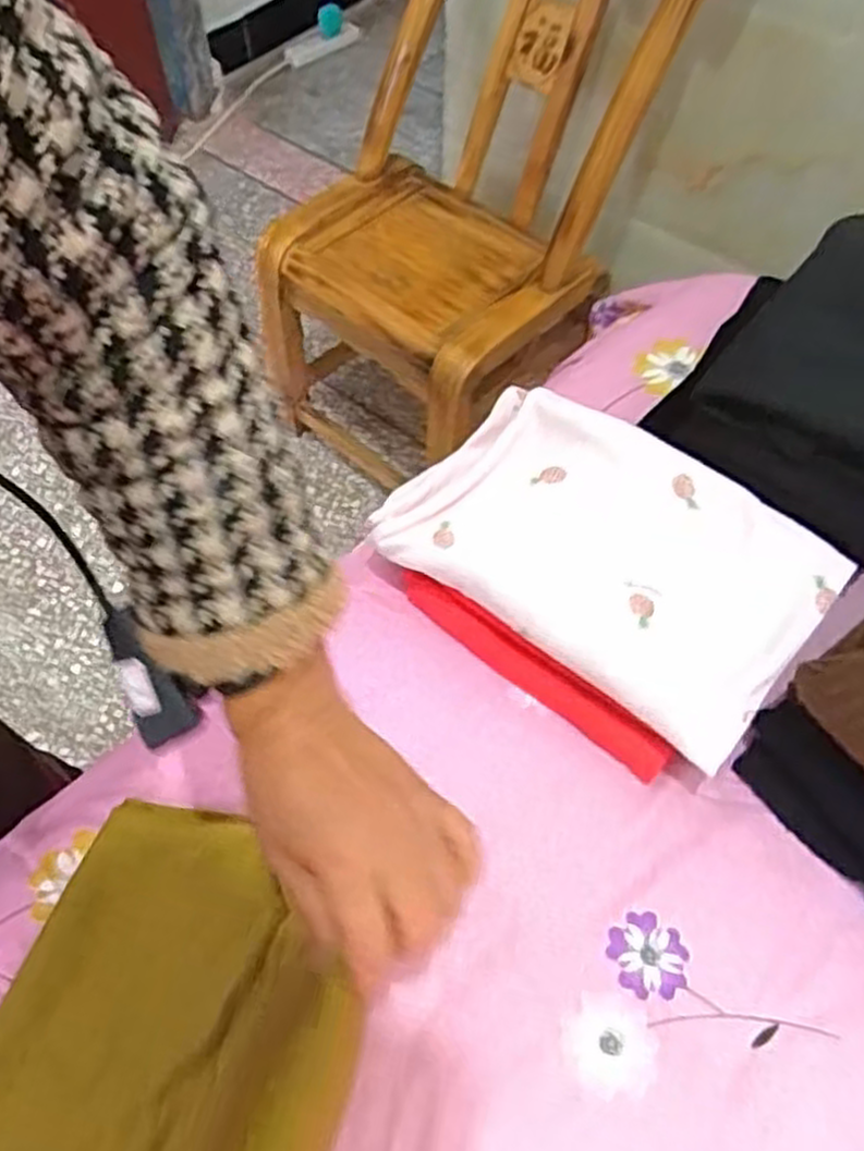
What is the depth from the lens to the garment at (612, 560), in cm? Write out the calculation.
Edge pixels: (396, 490), (749, 728)
Real size parallel to the image plane: about 28.4 cm
Size in the image = sqrt((749 - 396)^2 + (728 - 490)^2) = 426 px
Focal length: about 860 px
Distance = focal length * real size / size in the image = 860 * 28.4 / 426 = 57.3 cm
